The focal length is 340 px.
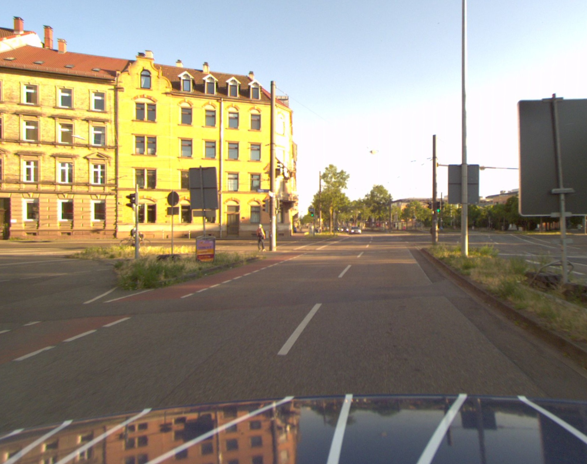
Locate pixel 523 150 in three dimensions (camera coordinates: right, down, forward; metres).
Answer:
(3.89, -1.37, 5.06)

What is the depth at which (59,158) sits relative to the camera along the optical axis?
118 feet

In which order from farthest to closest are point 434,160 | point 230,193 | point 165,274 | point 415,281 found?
point 230,193 > point 434,160 > point 165,274 > point 415,281

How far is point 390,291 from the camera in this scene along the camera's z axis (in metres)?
8.34

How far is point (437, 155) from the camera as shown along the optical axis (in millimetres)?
22766

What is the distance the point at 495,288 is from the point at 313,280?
518 cm

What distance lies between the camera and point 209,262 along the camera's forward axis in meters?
13.5

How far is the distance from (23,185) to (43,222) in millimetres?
3731

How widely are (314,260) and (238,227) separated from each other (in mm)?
23683

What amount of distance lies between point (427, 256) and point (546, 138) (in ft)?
35.1

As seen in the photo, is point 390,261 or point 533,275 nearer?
point 533,275

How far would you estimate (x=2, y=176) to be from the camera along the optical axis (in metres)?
35.6

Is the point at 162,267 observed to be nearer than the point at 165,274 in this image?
No

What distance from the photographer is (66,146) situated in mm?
36109

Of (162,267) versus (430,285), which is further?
(162,267)

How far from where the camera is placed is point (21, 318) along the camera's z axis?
7.74 metres

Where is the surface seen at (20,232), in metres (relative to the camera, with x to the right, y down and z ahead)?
(-24.39, 0.02, 35.78)

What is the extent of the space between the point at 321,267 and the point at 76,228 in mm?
31642

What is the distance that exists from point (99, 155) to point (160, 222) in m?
8.28

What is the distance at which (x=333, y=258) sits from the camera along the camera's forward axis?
16.5 meters

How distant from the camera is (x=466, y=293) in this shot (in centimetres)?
719

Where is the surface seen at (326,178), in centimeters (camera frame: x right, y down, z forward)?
(546, -812, 5097)

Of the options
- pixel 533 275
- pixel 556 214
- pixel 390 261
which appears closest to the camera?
pixel 556 214
